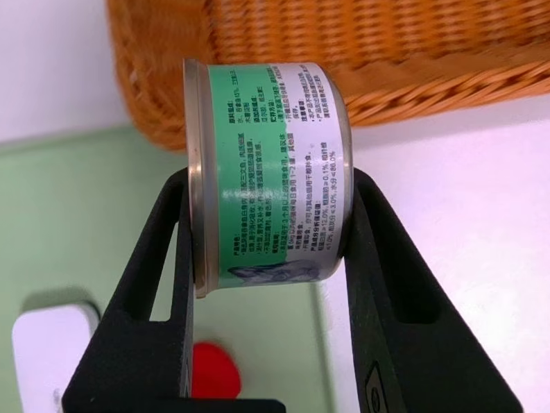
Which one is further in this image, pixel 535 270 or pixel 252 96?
pixel 535 270

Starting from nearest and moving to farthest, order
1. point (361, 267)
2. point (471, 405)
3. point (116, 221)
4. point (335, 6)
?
point (471, 405), point (361, 267), point (335, 6), point (116, 221)

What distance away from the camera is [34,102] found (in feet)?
1.043

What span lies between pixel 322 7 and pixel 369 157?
10.2 cm

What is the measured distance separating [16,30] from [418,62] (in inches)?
11.28

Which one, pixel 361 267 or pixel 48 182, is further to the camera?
pixel 48 182

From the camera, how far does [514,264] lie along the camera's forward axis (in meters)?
0.298

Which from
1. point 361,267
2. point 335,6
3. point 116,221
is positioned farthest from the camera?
point 116,221

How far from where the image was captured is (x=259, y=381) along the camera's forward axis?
31.2 cm

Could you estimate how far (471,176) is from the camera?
0.979 feet

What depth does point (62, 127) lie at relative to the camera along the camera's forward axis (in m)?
0.316

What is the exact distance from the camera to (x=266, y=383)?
0.312 metres

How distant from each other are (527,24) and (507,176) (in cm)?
9.2

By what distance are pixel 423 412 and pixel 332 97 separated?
0.070 meters

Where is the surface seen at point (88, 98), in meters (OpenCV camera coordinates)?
(-0.137, -0.079, 0.315)

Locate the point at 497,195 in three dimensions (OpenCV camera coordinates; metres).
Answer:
(0.138, -0.007, 0.298)

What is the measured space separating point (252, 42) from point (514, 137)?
17.6 cm

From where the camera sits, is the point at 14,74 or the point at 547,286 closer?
the point at 547,286

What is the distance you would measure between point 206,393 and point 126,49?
0.212m

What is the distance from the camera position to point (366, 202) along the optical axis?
0.351ft

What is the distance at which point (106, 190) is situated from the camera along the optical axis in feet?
1.031

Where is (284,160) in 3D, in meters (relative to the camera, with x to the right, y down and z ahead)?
(0.002, -0.010, 0.097)

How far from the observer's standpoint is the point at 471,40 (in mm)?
288
